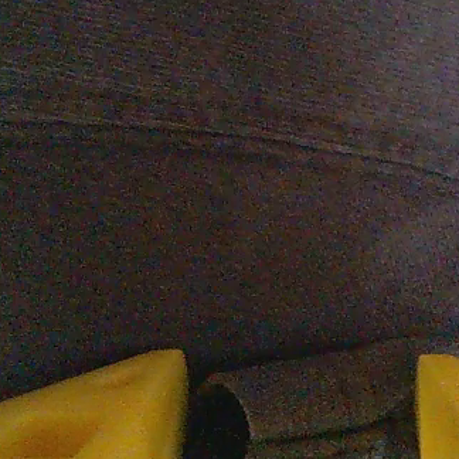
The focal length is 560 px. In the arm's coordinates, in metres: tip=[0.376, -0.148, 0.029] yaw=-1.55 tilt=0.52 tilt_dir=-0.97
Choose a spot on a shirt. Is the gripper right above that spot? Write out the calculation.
Shirt: at (269, 46)
Where the gripper would land: (301, 380)
Error right in the image ≈ -0.005 m
Error up in the image ≈ 0.055 m
Image right, in the arm's axes = (cos(yaw), sin(yaw)) = (cos(-1.55), sin(-1.55)) = (0.021, -1.000)
Image up, in the arm's axes = (-sin(yaw), cos(yaw)) = (1.000, 0.021)
Move = error right × image right + error up × image up = -0.005 × (0.021, -1.000) + 0.055 × (1.000, 0.021) = (0.055, 0.006) m
Target = tip + move = (0.376, -0.148) + (0.055, 0.006) = (0.431, -0.142) m
Length of the move = √(0.055² + 0.006²) = 0.055 m
Lined up (within 0.02 m)? 0.055 ≥ 0.02, so no
